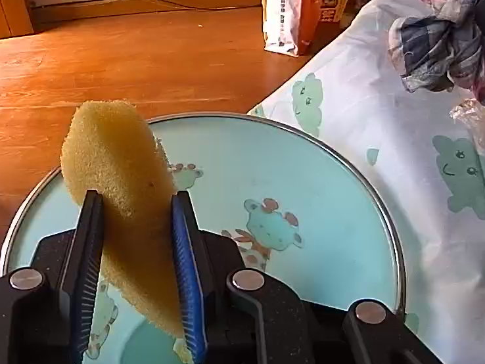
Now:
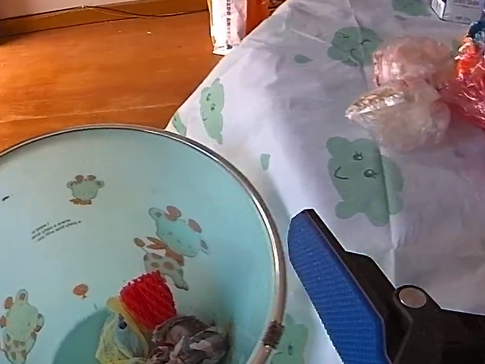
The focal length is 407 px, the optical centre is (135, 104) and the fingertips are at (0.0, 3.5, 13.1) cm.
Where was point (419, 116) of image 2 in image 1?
out of view
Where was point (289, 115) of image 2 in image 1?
[395, 112]
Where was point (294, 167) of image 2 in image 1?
[406, 162]
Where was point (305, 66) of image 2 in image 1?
[404, 66]
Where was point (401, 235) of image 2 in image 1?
out of view
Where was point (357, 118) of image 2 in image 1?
[461, 119]
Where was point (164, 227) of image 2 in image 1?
[256, 220]
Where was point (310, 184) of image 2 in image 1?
[423, 179]
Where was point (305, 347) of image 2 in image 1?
[419, 334]
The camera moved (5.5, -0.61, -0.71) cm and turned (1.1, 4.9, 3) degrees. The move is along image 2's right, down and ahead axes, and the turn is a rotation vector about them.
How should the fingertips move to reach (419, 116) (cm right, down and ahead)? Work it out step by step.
In image 1: out of view, so can't triangulate
Depth ≈ 20.3 cm
Right of the camera ≈ 17.2 cm
Down from the camera ≈ 0.7 cm
From the fingertips = (right, down, depth) - fingertips = (17.2, 0.7, 20.3) - (0.0, 3.5, 13.1) = (17.2, -2.8, 7.2) cm
Between the fingers? no
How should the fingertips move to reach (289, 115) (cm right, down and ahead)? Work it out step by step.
In image 1: (395, 112)
Lens distortion: too large to triangulate
Depth ≈ 26.0 cm
Right of the camera ≈ 10.3 cm
Down from the camera ≈ 0.7 cm
From the fingertips = (right, down, depth) - fingertips = (10.3, 0.7, 26.0) - (0.0, 3.5, 13.1) = (10.3, -2.8, 12.9) cm
Between the fingers? no
